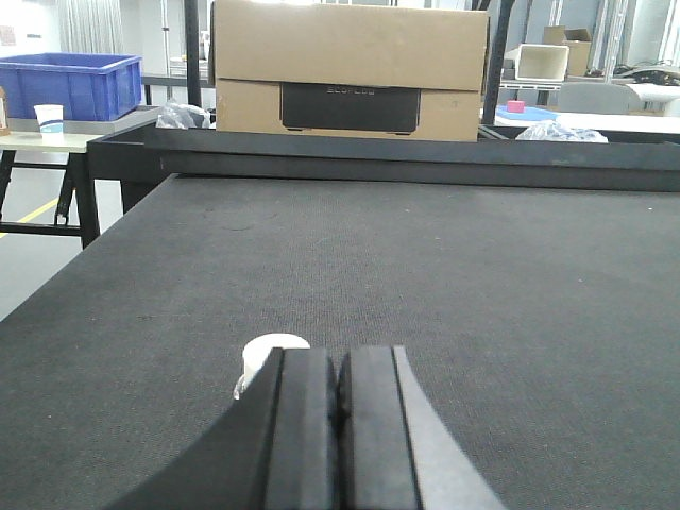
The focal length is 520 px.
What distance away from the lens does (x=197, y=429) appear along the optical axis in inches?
13.56

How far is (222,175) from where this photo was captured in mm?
957

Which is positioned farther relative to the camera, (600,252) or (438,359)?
(600,252)

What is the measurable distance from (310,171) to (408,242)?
337mm

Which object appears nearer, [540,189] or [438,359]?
[438,359]

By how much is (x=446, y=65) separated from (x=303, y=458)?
3.235 feet

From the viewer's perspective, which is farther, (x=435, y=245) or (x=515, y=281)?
(x=435, y=245)

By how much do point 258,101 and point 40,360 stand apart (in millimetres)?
666

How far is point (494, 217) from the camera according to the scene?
0.76 m

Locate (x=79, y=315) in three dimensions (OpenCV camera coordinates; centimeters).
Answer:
(-21.9, 7.4, 46.6)

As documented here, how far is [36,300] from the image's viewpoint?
50.3 centimetres

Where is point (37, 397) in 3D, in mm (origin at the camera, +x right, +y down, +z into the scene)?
(-193, 111, 352)

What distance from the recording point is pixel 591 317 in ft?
1.59

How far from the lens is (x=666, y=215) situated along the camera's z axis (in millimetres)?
797

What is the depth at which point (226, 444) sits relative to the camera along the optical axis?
3.05 inches

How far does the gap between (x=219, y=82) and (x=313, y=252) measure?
48.0 centimetres

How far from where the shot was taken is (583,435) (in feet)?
1.10
